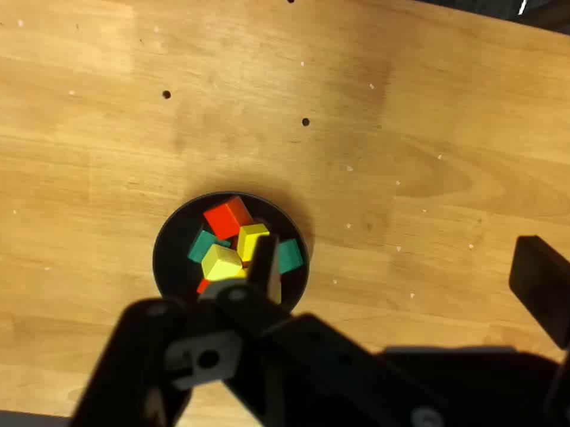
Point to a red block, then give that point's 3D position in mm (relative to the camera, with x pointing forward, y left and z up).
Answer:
(225,217), at (490, 65, -5)

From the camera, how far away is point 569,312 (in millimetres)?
121

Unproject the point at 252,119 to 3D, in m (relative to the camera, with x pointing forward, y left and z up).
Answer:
(0.512, 0.037, 0.109)

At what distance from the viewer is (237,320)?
0.344 feet

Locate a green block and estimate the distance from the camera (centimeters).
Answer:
(291, 255), 50.7 centimeters

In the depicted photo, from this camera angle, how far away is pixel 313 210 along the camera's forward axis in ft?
1.766

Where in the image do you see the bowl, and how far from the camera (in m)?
[171,255], 0.530 m

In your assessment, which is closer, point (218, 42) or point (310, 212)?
point (218, 42)

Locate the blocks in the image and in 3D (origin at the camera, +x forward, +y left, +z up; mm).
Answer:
(222, 263), at (475, 66, -53)

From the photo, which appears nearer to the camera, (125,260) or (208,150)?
(208,150)

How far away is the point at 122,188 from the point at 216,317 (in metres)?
0.463

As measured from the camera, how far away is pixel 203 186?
534 mm

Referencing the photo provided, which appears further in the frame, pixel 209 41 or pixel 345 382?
pixel 209 41

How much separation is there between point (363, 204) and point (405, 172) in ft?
0.213

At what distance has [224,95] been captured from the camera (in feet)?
1.658

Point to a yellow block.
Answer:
(249, 239)

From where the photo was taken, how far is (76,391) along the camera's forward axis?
612 millimetres

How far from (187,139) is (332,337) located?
18.13 inches

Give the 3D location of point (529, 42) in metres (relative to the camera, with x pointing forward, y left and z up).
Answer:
(0.479, -0.280, 0.197)

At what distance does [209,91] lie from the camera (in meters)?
0.505

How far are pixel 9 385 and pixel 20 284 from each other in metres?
0.150

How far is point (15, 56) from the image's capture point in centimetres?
50.1
